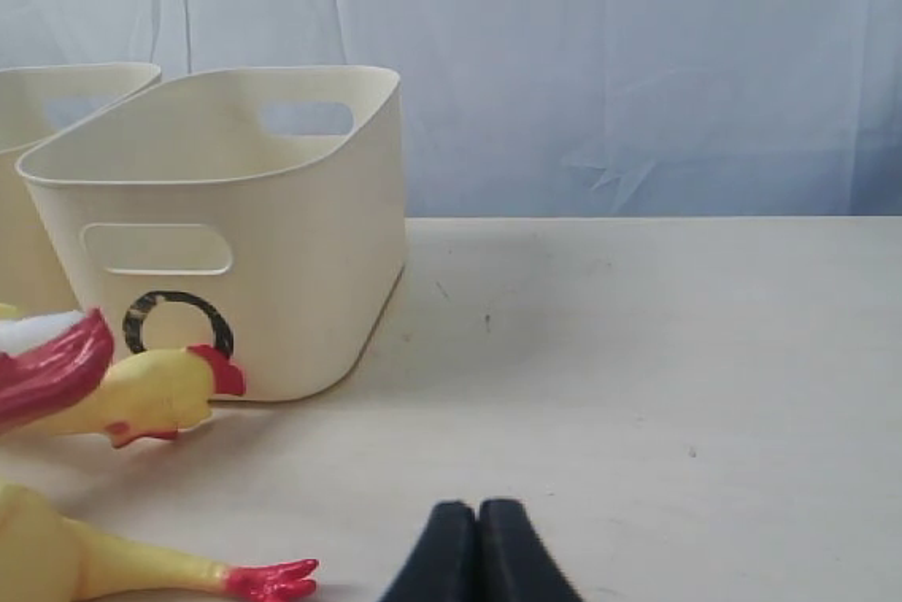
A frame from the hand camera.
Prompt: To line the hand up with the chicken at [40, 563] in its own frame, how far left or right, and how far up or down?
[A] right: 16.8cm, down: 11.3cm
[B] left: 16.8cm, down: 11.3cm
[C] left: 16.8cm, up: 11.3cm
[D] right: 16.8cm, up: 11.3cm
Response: [B] left: 16.8cm, down: 11.3cm

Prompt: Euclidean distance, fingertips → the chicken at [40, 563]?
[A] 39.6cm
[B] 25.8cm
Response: [B] 25.8cm

